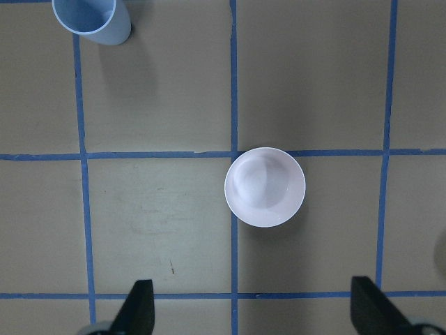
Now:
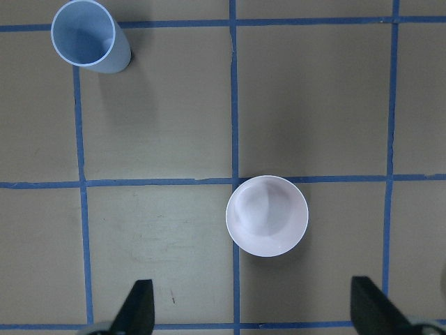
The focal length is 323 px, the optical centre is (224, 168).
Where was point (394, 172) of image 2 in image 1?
[391, 147]
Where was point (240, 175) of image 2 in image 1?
[239, 148]
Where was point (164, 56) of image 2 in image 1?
[164, 29]
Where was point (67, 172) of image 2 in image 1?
[68, 144]
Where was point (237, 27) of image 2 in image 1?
[238, 0]
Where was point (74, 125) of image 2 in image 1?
[74, 98]
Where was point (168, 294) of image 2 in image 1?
[168, 264]
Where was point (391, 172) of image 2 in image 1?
[388, 147]
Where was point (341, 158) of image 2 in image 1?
[339, 132]
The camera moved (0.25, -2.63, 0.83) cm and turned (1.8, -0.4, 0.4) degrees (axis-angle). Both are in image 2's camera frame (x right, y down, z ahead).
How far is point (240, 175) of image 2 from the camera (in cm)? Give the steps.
In image 1: (239, 148)
Lens distortion: small
Without the rotation = (239, 148) rotated by (-1.8, 0.4, -0.4) degrees = (241, 158)
Shift in y = 158 - 175 = -17 px
Pixels from centre = 158 - 168 = -10 px
Depth = (focal length * move down - pixels from centre * move ahead) / shift = (323 * (-2.63) - (-10) * 0.83) / (-17) = (-849.49 - (-8.3)) / (-17) = -841.19 / (-17) = 49.5 cm
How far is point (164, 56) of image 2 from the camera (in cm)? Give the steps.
In image 1: (164, 29)
Lens distortion: small
Without the rotation = (164, 29) rotated by (-1.8, 0.4, -0.4) degrees = (166, 41)
Shift in y = 41 - 56 = -15 px
Pixels from centre = 41 - 168 = -127 px
Depth = (focal length * move down - pixels from centre * move ahead) / shift = (323 * (-2.63) - (-127) * 0.83) / (-15) = (-849.49 - (-105.41)) / (-15) = -744.08 / (-15) = 49.6 cm
